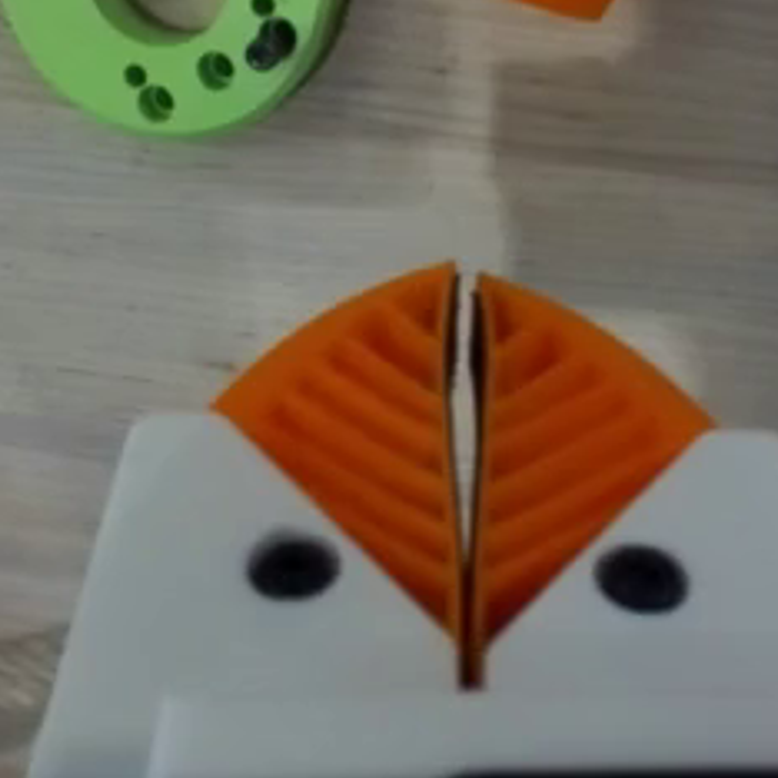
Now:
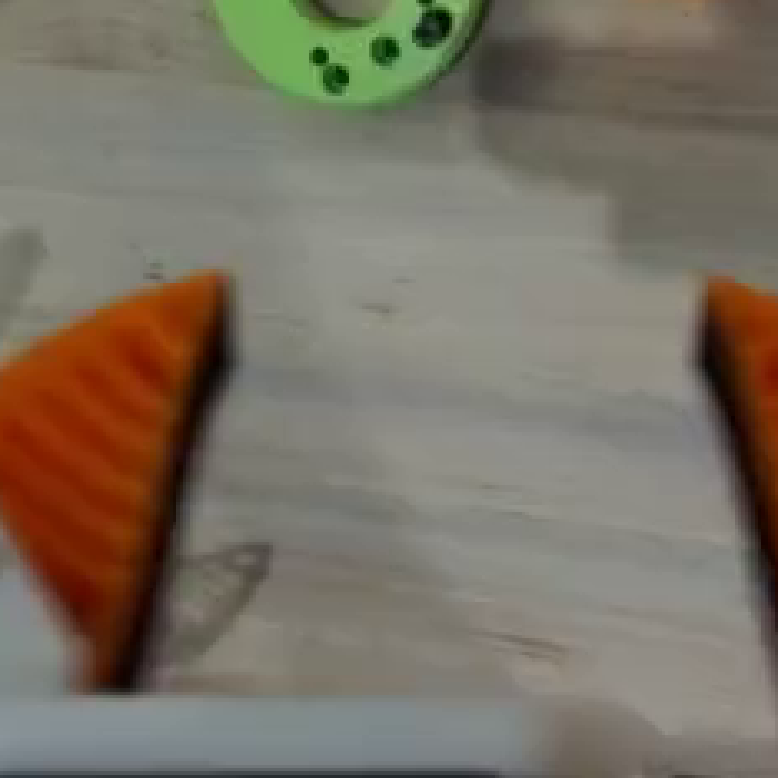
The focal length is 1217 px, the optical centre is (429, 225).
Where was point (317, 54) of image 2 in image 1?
[133, 73]
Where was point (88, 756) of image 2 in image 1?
on the gripper
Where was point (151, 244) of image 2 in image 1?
out of view
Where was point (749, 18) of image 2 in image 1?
[658, 34]
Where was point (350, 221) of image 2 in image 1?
[185, 265]
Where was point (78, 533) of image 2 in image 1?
on the gripper
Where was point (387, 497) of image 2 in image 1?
hidden
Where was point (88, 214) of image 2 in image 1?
out of view
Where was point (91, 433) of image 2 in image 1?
on the gripper
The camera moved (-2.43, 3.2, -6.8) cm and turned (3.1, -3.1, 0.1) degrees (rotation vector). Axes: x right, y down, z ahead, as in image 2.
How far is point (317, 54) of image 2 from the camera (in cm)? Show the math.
Match in image 1: (133, 73)
Lens distortion: small
Corrected for the turn = (133, 73) rotated by (-3.1, 3.1, -0.1) degrees = (203, 141)
Parallax in x = 203 − 317 = -114 px
Pixels from centre = 203 − 429 = -226 px
Depth = (focal length × move right − pixels from centre × move ahead) ÷ parallax = (1217 × (-2.43) − (-226) × (-6.8)) ÷ (-114) = (-2957.31 − 1536.8) ÷ (-114) = -4494.11 ÷ (-114) = 39.4 cm
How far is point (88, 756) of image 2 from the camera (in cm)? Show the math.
Match in image 1: it moves with the camera, so can't triangulate
Depth by eye ≈ 9.2 cm
